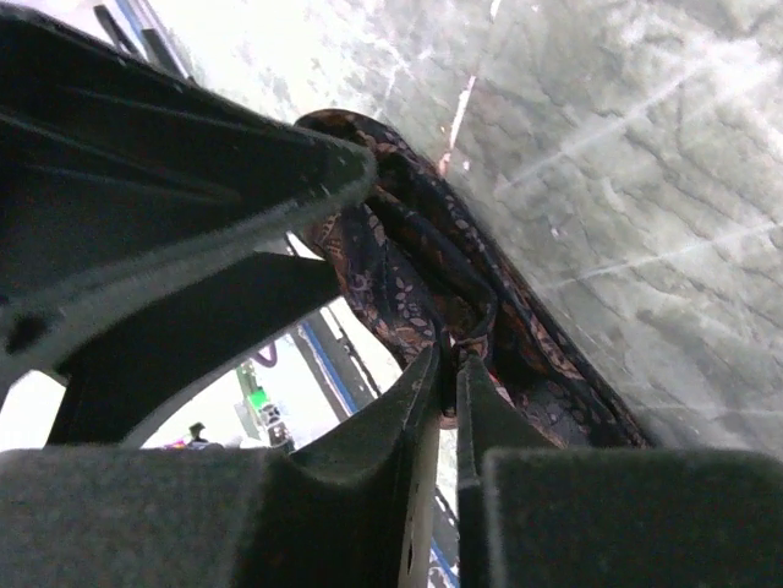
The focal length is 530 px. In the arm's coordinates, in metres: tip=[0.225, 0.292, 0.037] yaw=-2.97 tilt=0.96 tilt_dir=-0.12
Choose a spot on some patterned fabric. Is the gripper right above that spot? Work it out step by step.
Patterned fabric: pixel (432, 287)
Where the gripper would land: (519, 323)
Offset right in the picture ≈ -0.014 m
Offset up in the picture ≈ 0.015 m
Picture right, in the arm's axes = (cos(yaw), sin(yaw)) = (cos(-2.97), sin(-2.97)) = (-0.985, -0.171)
Picture up, in the arm's axes = (-sin(yaw), cos(yaw)) = (0.171, -0.985)
Move = offset right · picture right + offset up · picture up = -0.014 · (-0.985, -0.171) + 0.015 · (0.171, -0.985) = (0.016, -0.012) m
Goal = tip + move = (0.225, 0.292) + (0.016, -0.012) = (0.241, 0.280) m
Length of the move = √(0.016² + (-0.012)²) = 0.02000 m
Lined up (within 0.02 m)? 0.02000 ≥ 0.02, so no
